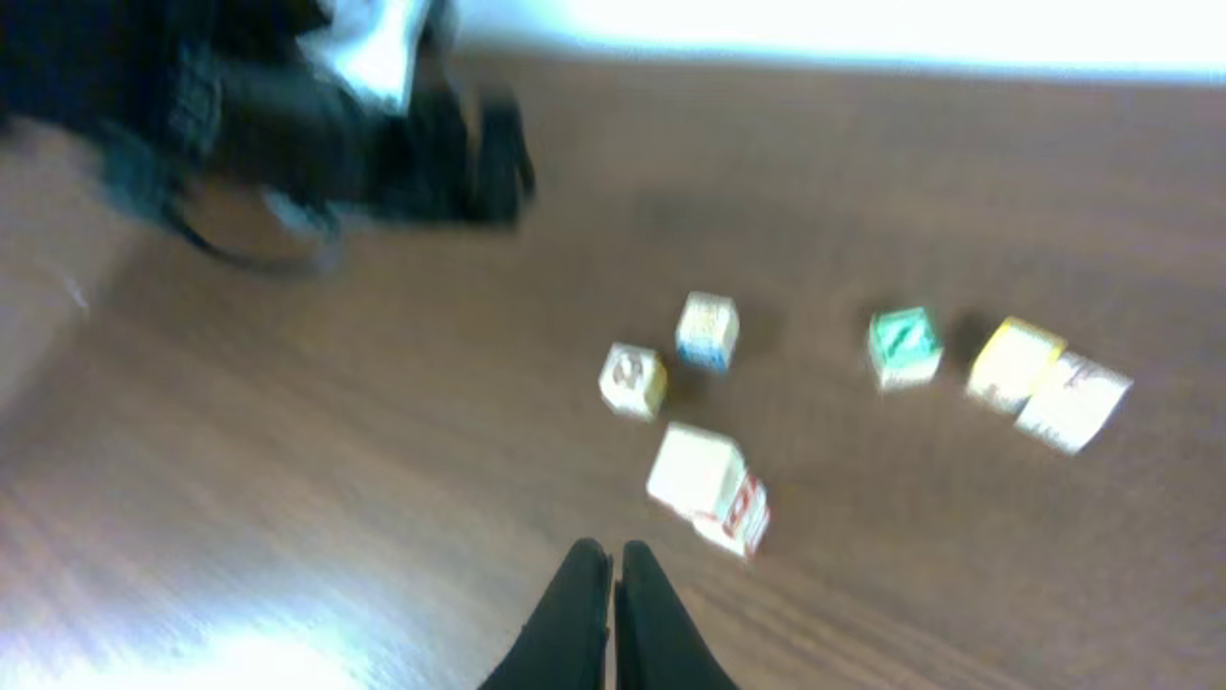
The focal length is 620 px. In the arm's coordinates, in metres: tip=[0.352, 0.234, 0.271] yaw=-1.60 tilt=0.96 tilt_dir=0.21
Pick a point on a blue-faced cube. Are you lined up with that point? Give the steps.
Blue-faced cube: pixel (709, 328)
Going straight down, the gripper lands at: (777, 646)
Gap right in the picture ≈ -0.018 m
Gap up in the picture ≈ 0.181 m
Picture right, in the arm's axes = (cos(yaw), sin(yaw)) = (cos(-1.60), sin(-1.60)) = (-0.029, -1.000)
Picture up, in the arm's axes = (-sin(yaw), cos(yaw)) = (1.000, -0.029)
Move = gap right * picture right + gap up * picture up = -0.018 * (-0.029, -1.000) + 0.181 * (1.000, -0.029) = (0.182, 0.013) m
Goal = tip + move = (0.352, 0.234) + (0.182, 0.013) = (0.534, 0.247) m
Distance to move = sqrt(0.182^2 + 0.013^2) = 0.182 m
Lined up (within 0.02 m)? 0.182 >= 0.02, so no
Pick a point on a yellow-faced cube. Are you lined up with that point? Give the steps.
Yellow-faced cube: pixel (633, 376)
Going straight down, the gripper lands at: (777, 646)
Gap right in the picture ≈ -0.069 m
Gap up in the picture ≈ 0.155 m
Picture right, in the arm's axes = (cos(yaw), sin(yaw)) = (cos(-1.60), sin(-1.60)) = (-0.029, -1.000)
Picture up, in the arm's axes = (-sin(yaw), cos(yaw)) = (1.000, -0.029)
Move = gap right * picture right + gap up * picture up = -0.069 * (-0.029, -1.000) + 0.155 * (1.000, -0.029) = (0.157, 0.065) m
Goal = tip + move = (0.352, 0.234) + (0.157, 0.065) = (0.509, 0.299) m
Distance to move = sqrt(0.157^2 + 0.065^2) = 0.170 m
Lined up (within 0.02 m)? 0.170 >= 0.02, so no
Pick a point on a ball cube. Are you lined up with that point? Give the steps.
Ball cube: pixel (1020, 355)
Going straight down, the gripper lands at: (777, 646)
Gap right in the picture ≈ 0.144 m
Gap up in the picture ≈ 0.135 m
Picture right, in the arm's axes = (cos(yaw), sin(yaw)) = (cos(-1.60), sin(-1.60)) = (-0.029, -1.000)
Picture up, in the arm's axes = (-sin(yaw), cos(yaw)) = (1.000, -0.029)
Move = gap right * picture right + gap up * picture up = 0.144 * (-0.029, -1.000) + 0.135 * (1.000, -0.029) = (0.131, -0.148) m
Goal = tip + move = (0.352, 0.234) + (0.131, -0.148) = (0.483, 0.086) m
Distance to move = sqrt(0.131^2 + (-0.148)^2) = 0.198 m
Lined up (within 0.02 m)? 0.198 >= 0.02, so no
